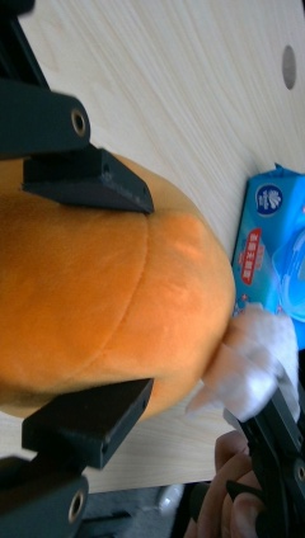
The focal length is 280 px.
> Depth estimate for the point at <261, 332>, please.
10.7 cm
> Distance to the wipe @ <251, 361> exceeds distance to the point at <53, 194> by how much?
3.0 cm
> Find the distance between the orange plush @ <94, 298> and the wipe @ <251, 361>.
6.5 cm
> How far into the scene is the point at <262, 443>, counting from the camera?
11.2 cm
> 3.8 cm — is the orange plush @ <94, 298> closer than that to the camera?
no
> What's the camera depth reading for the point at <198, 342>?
8.7 cm
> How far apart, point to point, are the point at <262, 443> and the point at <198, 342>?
6.3 cm
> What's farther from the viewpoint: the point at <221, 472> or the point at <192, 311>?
the point at <221, 472>
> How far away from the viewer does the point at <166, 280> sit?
8.0 cm
